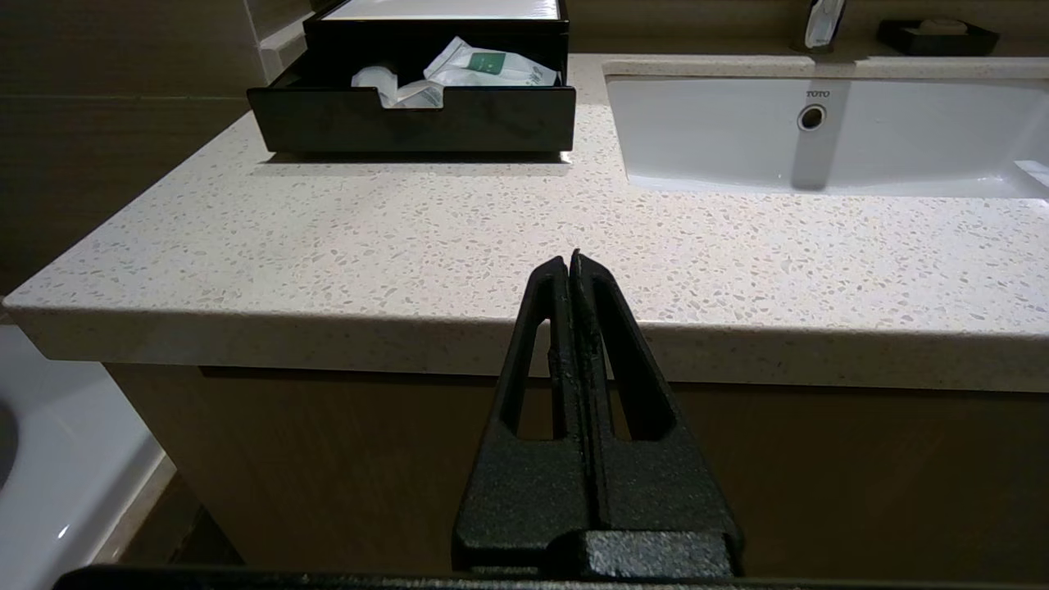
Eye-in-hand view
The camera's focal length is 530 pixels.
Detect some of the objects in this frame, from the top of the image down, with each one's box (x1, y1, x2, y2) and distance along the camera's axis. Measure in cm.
1. black drawer box: [247, 0, 575, 153], 34.9 cm
2. soap bar: [905, 19, 968, 35], 61.2 cm
3. black soap dish: [877, 20, 999, 57], 61.0 cm
4. white plastic packet: [424, 37, 558, 86], 40.3 cm
5. white plastic packet: [351, 66, 397, 108], 43.5 cm
6. white sink: [607, 76, 1049, 198], 62.4 cm
7. white plastic packet: [393, 79, 443, 108], 38.0 cm
8. white bathtub: [0, 325, 162, 590], 44.6 cm

